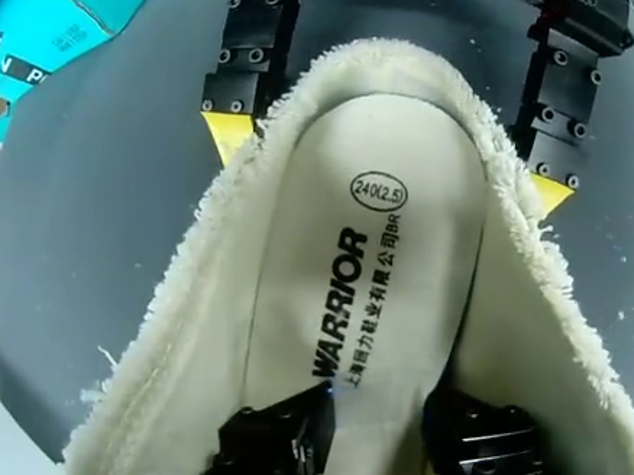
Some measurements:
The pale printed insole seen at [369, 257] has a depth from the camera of 96mm.
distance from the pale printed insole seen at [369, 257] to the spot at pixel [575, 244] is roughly 94mm
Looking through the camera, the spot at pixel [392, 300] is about 93mm away.
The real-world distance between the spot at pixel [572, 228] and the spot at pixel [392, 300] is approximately 90mm.
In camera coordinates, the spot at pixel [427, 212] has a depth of 92mm.
